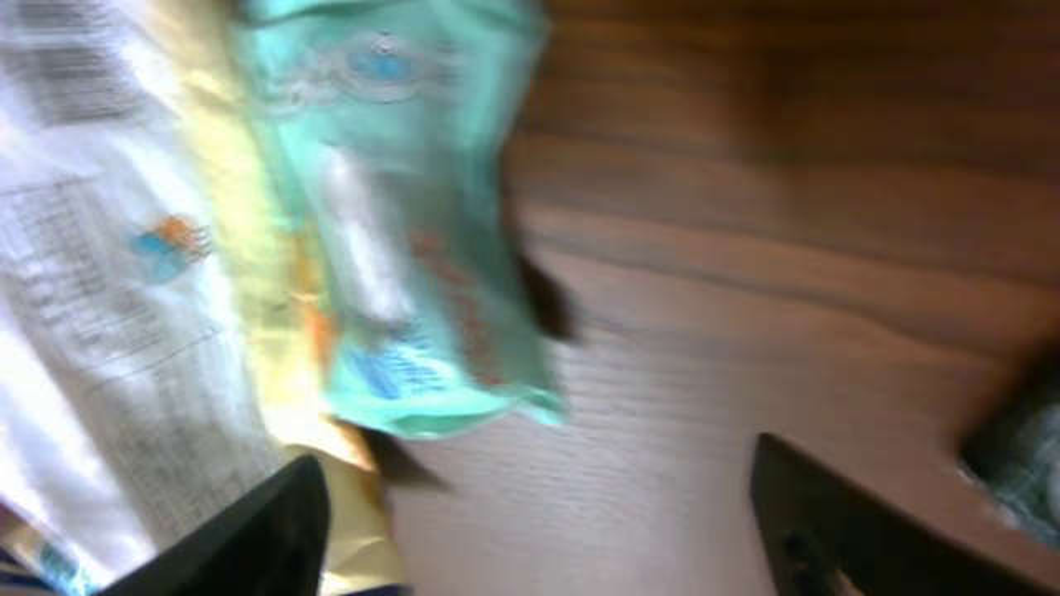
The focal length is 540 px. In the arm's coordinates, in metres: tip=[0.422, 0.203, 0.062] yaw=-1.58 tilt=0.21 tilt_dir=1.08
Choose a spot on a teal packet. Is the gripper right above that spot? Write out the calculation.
Teal packet: at (388, 76)
Going straight down, the gripper lands at: (569, 337)
Offset right in the image ≈ -0.035 m
Offset up in the image ≈ 0.071 m
Image right, in the arm's axes = (cos(yaw), sin(yaw)) = (cos(-1.58), sin(-1.58)) = (-0.009, -1.000)
Image up, in the arm's axes = (-sin(yaw), cos(yaw)) = (1.000, -0.009)
Move = offset right × image right + offset up × image up = -0.035 × (-0.009, -1.000) + 0.071 × (1.000, -0.009) = (0.071, 0.034) m
Target = tip + move = (0.422, 0.203) + (0.071, 0.034) = (0.493, 0.237) m
Distance to move = √(0.071² + 0.034²) = 0.079 m
Lined up (within 0.02 m)? 0.079 ≥ 0.02, so no
